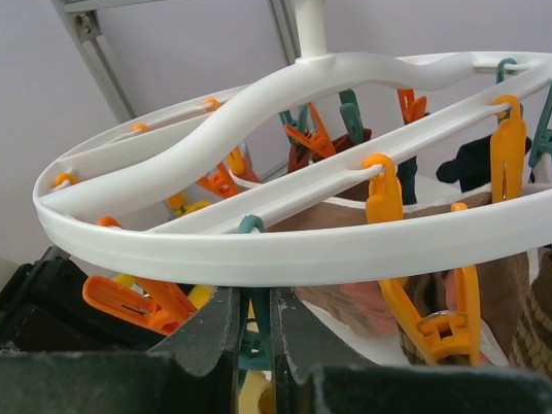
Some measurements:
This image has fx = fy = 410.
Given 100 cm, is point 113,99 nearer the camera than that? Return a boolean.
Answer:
true
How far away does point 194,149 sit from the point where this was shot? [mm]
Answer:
~200 mm
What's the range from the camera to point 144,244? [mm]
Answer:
~115 mm
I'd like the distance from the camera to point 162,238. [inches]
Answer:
~4.4 in
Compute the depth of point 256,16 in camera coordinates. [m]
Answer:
~0.759 m
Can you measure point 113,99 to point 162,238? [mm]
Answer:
~613 mm
